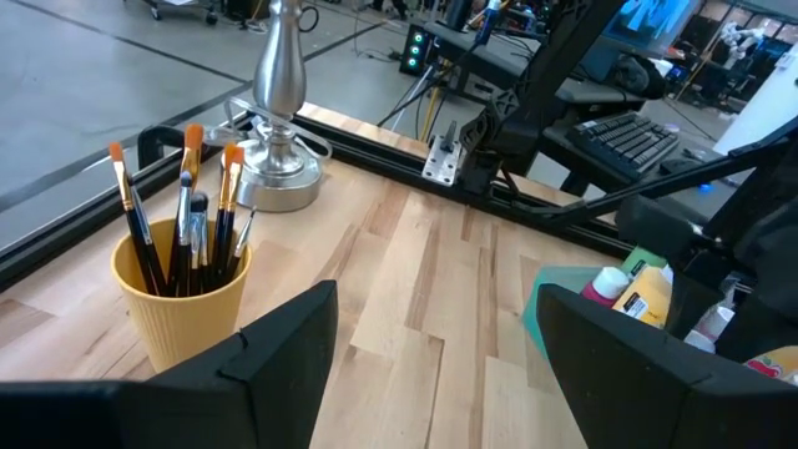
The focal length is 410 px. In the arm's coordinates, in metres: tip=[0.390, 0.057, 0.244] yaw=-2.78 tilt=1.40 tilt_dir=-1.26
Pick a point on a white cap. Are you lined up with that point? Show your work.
White cap: pixel (611, 282)
Where the gripper would land if lowered vertically: below the picture
Gap right in the picture ≈ 0.233 m
Gap up in the picture ≈ 0.228 m
Picture right, in the arm's axes = (cos(yaw), sin(yaw)) = (cos(-2.78), sin(-2.78)) = (-0.935, -0.354)
Picture up, in the arm's axes = (-sin(yaw), cos(yaw)) = (0.354, -0.935)
Move = gap right · picture right + gap up · picture up = 0.233 · (-0.935, -0.354) + 0.228 · (0.354, -0.935) = (-0.137, -0.296) m
New position = tip + move = (0.390, 0.057) + (-0.137, -0.296) = (0.253, -0.239) m
Length of the move = √((-0.137)² + (-0.296)²) = 0.326 m
Lined up (within 0.02 m)? 0.326 ≥ 0.02, so no
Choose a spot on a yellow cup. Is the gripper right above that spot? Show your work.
Yellow cup: pixel (183, 324)
Where the gripper would land if lowered vertically: below the picture
Gap right in the picture ≈ -0.113 m
Gap up in the picture ≈ 0.102 m
Picture right, in the arm's axes = (cos(yaw), sin(yaw)) = (cos(-2.78), sin(-2.78)) = (-0.935, -0.354)
Picture up, in the arm's axes = (-sin(yaw), cos(yaw)) = (0.354, -0.935)
Move = gap right · picture right + gap up · picture up = -0.113 · (-0.935, -0.354) + 0.102 · (0.354, -0.935) = (0.142, -0.055) m
New position = tip + move = (0.390, 0.057) + (0.142, -0.055) = (0.532, 0.002) m
Length of the move = √(0.142² + (-0.055)²) = 0.152 m
Lined up (within 0.02 m)? 0.152 ≥ 0.02, so no
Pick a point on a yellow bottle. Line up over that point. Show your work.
Yellow bottle: pixel (644, 301)
Where the gripper would land if lowered vertically: below the picture
Gap right in the picture ≈ 0.229 m
Gap up in the picture ≈ 0.179 m
Picture right, in the arm's axes = (cos(yaw), sin(yaw)) = (cos(-2.78), sin(-2.78)) = (-0.935, -0.354)
Picture up, in the arm's axes = (-sin(yaw), cos(yaw)) = (0.354, -0.935)
Move = gap right · picture right + gap up · picture up = 0.229 · (-0.935, -0.354) + 0.179 · (0.354, -0.935) = (-0.151, -0.248) m
New position = tip + move = (0.390, 0.057) + (-0.151, -0.248) = (0.239, -0.191) m
Length of the move = √((-0.151)² + (-0.248)²) = 0.290 m
Lined up already (within 0.02 m)? 0.290 ≥ 0.02, so no
